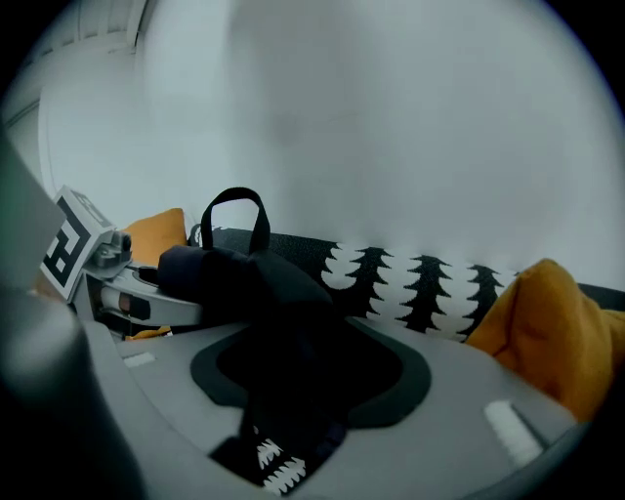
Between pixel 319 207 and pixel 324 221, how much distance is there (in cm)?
2.5

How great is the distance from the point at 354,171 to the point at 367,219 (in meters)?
0.07

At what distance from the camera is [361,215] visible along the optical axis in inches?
8.52

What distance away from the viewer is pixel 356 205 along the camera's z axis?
215mm

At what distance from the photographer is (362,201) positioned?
0.21 meters

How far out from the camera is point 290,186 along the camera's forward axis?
0.26 m

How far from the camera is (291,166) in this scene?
24.0 centimetres

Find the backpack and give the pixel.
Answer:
(254, 283)

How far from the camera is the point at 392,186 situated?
18.2 cm

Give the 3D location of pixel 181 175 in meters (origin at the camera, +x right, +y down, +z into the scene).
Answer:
(-0.554, -0.307, 0.465)

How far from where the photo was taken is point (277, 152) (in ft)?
0.80

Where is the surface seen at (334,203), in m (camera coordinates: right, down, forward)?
(0.036, -0.071, 0.230)

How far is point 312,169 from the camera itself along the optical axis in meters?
0.23
